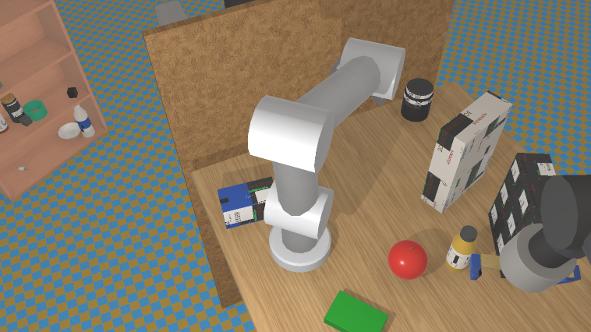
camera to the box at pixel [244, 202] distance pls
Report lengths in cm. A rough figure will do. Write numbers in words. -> one hundred twelve centimetres
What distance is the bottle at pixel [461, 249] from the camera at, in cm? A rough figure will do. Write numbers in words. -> one hundred one centimetres
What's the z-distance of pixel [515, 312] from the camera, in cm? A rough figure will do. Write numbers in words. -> one hundred two centimetres
